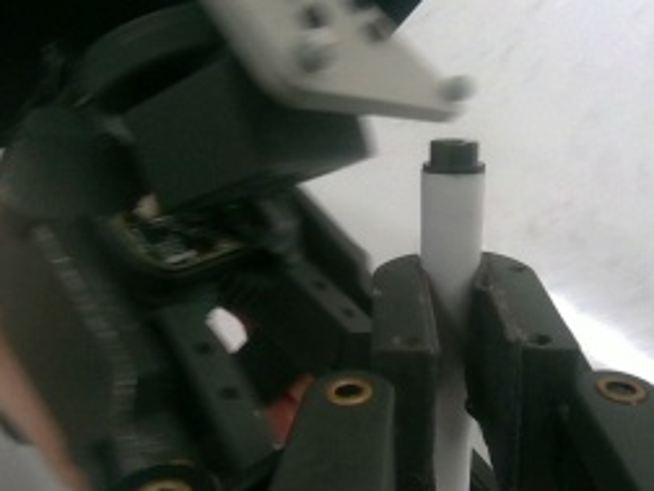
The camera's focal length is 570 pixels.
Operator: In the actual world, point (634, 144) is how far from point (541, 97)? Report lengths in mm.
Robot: That's roughly 54 millimeters.
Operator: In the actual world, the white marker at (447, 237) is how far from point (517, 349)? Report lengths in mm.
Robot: That's roughly 26 millimeters.
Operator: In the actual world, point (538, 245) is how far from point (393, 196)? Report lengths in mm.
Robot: That's roughly 82 millimeters.
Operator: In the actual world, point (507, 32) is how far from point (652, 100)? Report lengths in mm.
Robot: That's roughly 91 millimeters.
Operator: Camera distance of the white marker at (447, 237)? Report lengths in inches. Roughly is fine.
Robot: The camera is 4 inches from the white marker at (447, 237).
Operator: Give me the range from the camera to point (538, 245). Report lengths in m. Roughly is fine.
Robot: Close to 0.23 meters.
